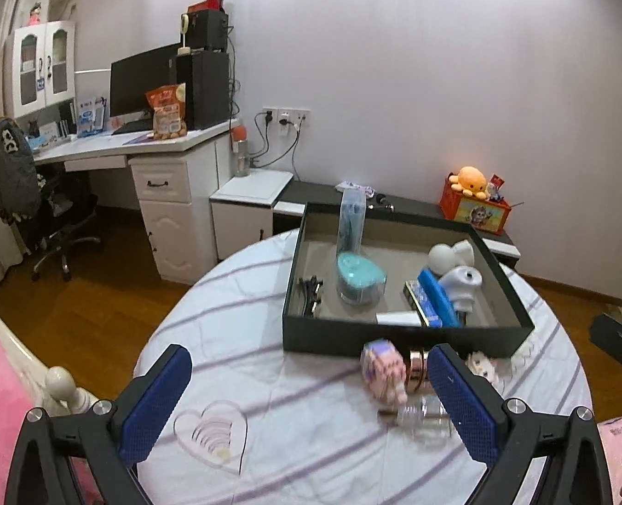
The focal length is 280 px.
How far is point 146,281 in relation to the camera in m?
1.324

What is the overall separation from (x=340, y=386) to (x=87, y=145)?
65.35 inches

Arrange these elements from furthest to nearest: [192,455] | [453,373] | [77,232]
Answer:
[77,232] → [192,455] → [453,373]

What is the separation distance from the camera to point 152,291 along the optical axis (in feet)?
4.178

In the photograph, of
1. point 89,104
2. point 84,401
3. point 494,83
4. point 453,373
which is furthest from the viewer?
point 89,104

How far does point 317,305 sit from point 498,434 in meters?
0.277

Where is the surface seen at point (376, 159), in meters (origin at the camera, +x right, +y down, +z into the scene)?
(0.329, -0.471, 1.357)

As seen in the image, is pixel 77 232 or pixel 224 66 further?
pixel 77 232

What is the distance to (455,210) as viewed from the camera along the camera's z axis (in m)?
1.197

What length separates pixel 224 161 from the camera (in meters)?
1.285

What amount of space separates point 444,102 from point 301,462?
1449 mm

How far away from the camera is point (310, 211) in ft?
1.412

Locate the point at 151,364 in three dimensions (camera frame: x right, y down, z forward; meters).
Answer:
(-0.161, 0.111, 0.237)

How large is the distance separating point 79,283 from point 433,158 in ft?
6.803

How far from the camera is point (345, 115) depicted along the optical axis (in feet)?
4.133

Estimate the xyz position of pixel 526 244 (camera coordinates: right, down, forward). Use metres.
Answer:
(1.351, -0.065, 1.397)

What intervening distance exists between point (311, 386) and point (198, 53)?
1.244m

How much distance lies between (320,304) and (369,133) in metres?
1.192

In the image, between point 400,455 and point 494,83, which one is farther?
point 494,83

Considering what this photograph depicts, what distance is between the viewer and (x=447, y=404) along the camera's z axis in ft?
0.273

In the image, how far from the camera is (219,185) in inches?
50.55

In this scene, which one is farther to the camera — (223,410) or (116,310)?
(116,310)

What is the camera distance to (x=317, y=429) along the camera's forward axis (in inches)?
7.93
